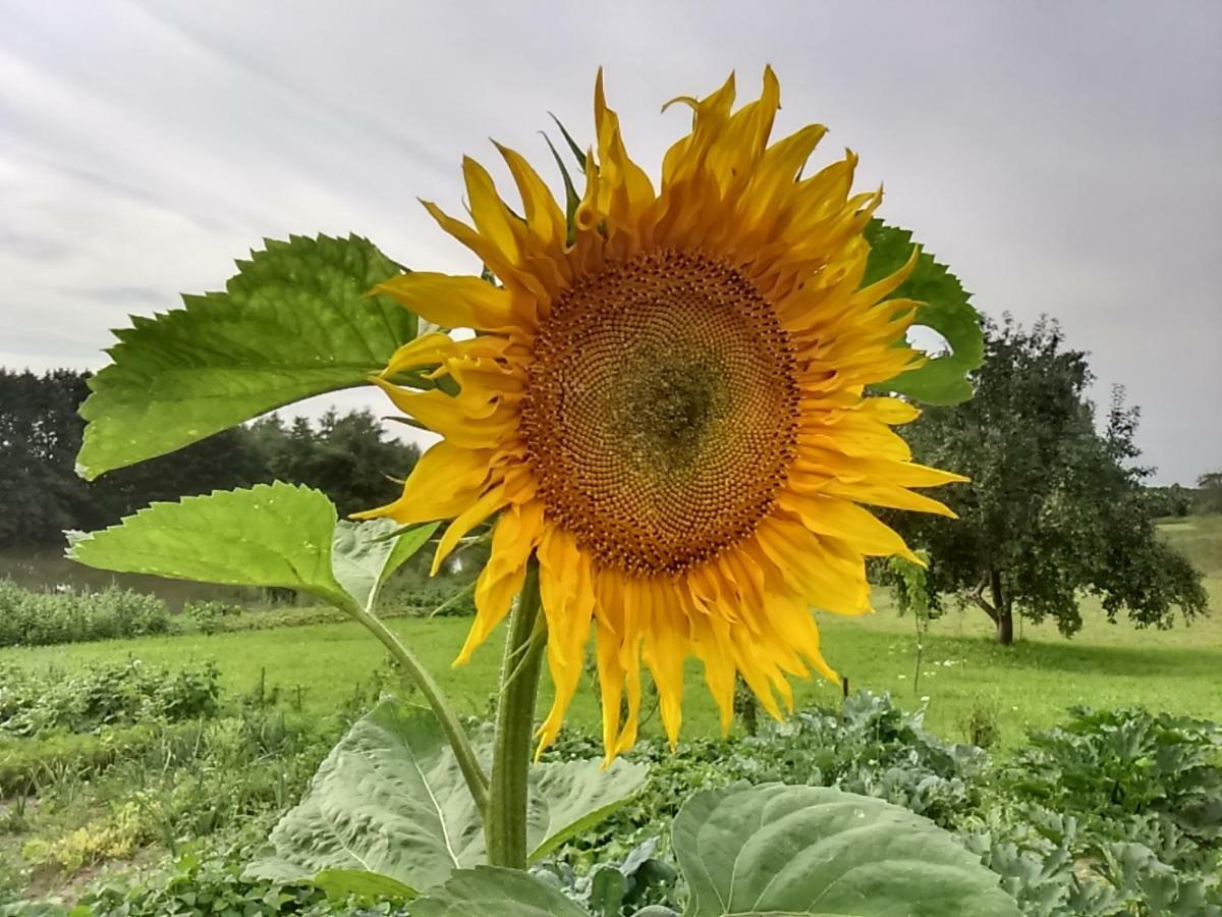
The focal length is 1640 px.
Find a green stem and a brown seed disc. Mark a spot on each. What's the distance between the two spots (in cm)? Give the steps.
Green stem: pixel (514, 732), depth ≈ 77.4 cm
Brown seed disc: pixel (661, 411), depth ≈ 77.5 cm
Gap in the image plane ≈ 16.6 cm
Depth gap = 77.5 - 77.4 = 0.1 cm
Distance = sqrt(gap in the image plane^2 + depth gap^2) = sqrt(16.6^2 + 0.1^2) = 16.6 cm
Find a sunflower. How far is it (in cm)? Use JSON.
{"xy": [667, 408], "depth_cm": 77.6}
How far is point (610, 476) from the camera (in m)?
0.763
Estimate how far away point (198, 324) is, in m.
0.712
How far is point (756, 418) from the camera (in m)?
0.792
